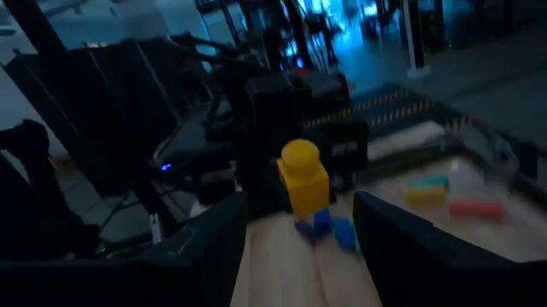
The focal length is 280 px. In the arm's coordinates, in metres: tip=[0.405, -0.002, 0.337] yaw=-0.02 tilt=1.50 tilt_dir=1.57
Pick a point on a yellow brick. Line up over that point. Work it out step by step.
Yellow brick: at (304, 177)
Going straight down, the gripper lands: below the picture
Gap right in the picture ~ -0.004 m
Gap up in the picture ~ 0.094 m
Picture right, in the arm's axes = (cos(yaw), sin(yaw)) = (cos(-0.02), sin(-0.02)) = (1.000, -0.020)
Picture up, in the arm's axes = (-sin(yaw), cos(yaw)) = (0.020, 1.000)
Move = gap right * picture right + gap up * picture up = -0.004 * (1.000, -0.020) + 0.094 * (0.020, 1.000) = (-0.002, 0.094) m
Target = tip + move = (0.405, -0.002) + (-0.002, 0.094) = (0.403, 0.092) m
Length of the move = sqrt((-0.002)**2 + 0.094**2) = 0.094 m
Lined up before the move (within 0.02 m)? 0.094 >= 0.02, so no
